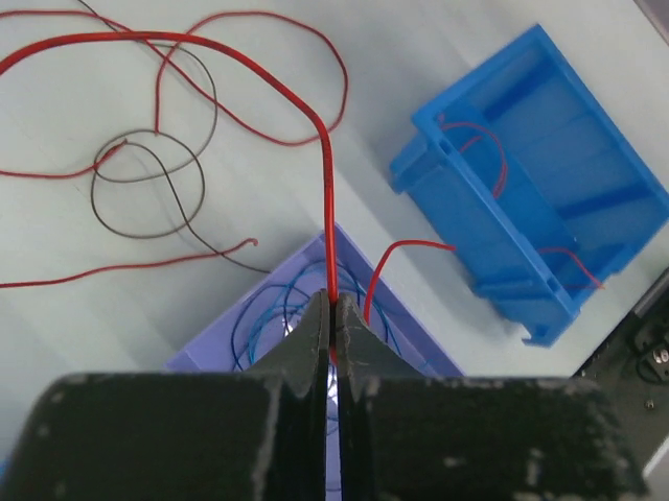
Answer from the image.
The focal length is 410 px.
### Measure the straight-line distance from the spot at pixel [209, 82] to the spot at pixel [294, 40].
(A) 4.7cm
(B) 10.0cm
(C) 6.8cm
(B)

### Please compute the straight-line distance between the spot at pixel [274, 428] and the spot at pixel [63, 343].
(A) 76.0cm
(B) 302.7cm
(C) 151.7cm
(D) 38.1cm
(D)

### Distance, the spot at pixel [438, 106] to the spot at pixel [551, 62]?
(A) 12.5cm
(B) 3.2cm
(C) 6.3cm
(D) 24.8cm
(A)

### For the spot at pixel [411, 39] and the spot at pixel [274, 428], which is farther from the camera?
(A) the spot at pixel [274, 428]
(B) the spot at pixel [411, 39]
(B)

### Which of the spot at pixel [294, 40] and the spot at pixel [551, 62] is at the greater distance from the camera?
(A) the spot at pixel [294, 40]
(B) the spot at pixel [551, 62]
(A)

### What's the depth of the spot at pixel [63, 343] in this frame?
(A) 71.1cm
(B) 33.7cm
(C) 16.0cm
(B)

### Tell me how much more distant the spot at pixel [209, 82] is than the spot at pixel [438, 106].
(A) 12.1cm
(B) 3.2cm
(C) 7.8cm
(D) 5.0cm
(C)

